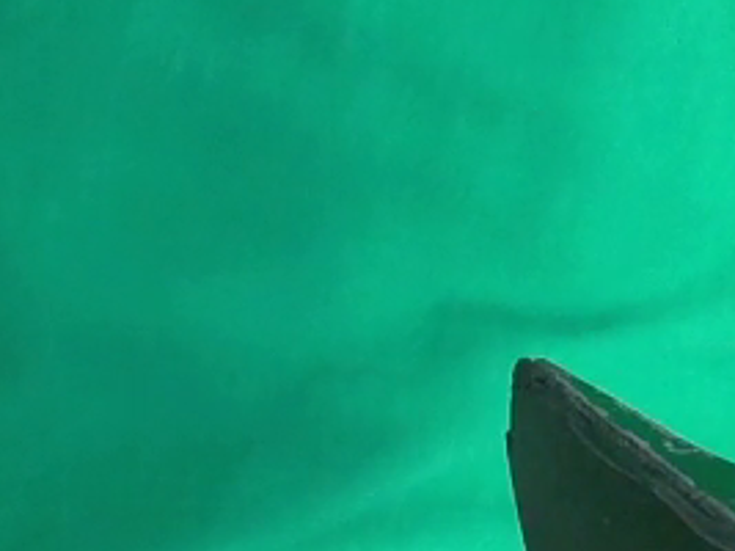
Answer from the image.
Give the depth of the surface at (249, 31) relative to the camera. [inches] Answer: 8 in
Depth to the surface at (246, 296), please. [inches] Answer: 9 in
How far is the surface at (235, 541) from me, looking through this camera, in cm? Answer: 25 cm
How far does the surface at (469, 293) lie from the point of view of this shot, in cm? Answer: 25 cm
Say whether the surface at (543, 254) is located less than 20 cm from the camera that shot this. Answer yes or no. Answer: no
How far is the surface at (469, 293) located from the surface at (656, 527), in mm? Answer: 147 mm
